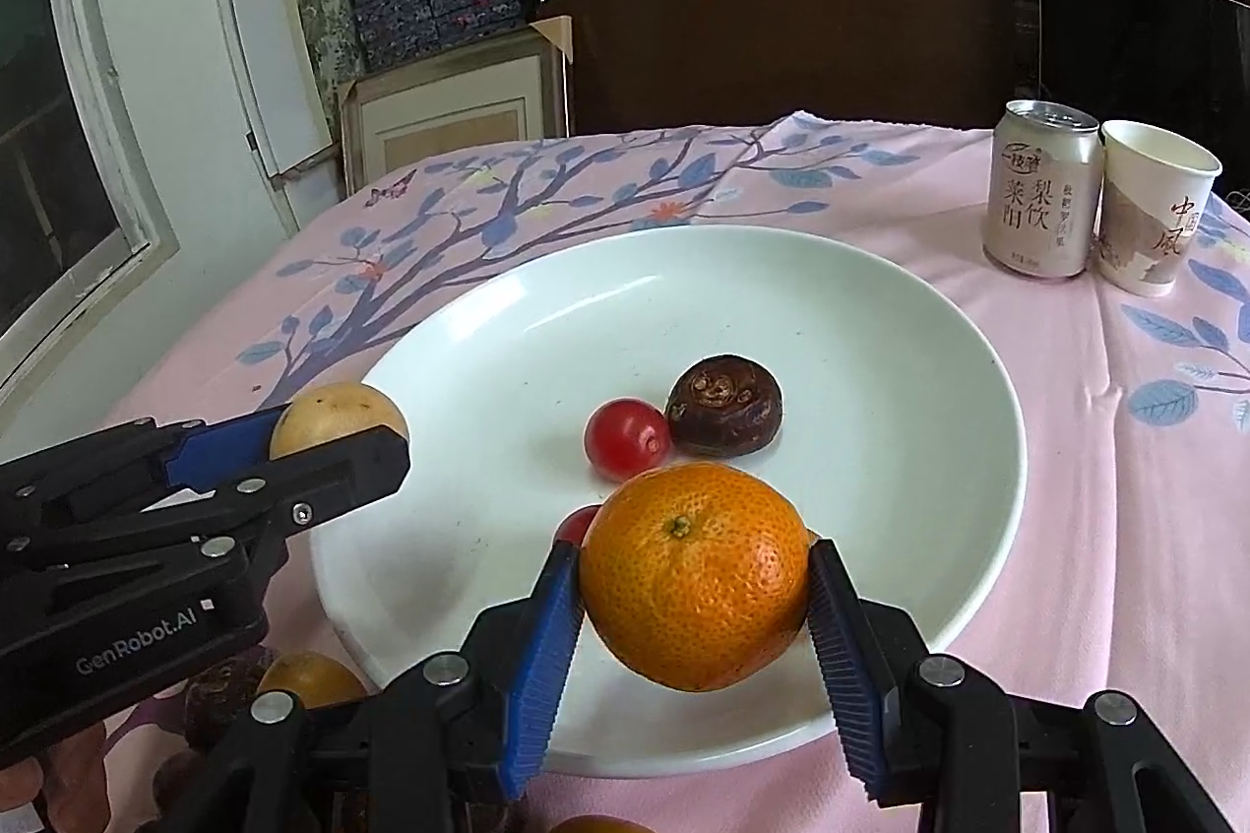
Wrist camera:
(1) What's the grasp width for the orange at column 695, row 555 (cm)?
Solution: Approximately 4.2 centimetres
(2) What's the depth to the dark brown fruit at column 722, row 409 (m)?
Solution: Approximately 0.207 metres
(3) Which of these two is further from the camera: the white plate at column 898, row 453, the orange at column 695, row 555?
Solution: The white plate
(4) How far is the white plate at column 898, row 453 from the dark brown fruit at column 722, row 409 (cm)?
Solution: Approximately 6.5 centimetres
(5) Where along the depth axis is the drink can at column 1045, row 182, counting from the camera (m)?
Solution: Approximately 0.257 metres
